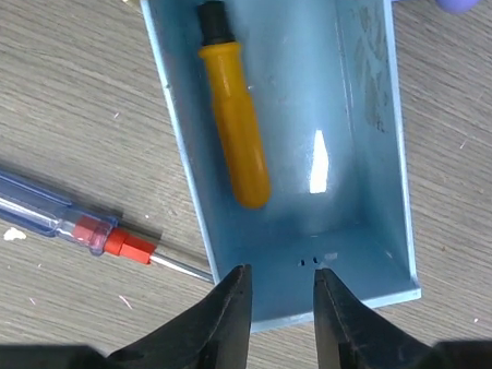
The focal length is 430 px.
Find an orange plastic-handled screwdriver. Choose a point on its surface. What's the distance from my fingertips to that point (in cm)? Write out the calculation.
Where the fingertips would meet: at (281, 275), depth ≈ 14.9 cm
Orange plastic-handled screwdriver: at (234, 107), depth ≈ 18.9 cm
Forward = object depth - fingertip depth = 18.9 - 14.9 = 4.0 cm
Right of the fingertips ≈ -2.1 cm
Down from the fingertips ≈ -6.9 cm
Total distance = √(forward² + right² + down²) = √(4.0² + (-2.1)² + (-6.9)²) = 8.2 cm
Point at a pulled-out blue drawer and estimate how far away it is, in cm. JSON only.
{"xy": [313, 34], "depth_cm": 19.6}
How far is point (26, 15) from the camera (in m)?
0.186
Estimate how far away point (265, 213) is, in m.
0.219
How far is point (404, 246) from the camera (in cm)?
15.9
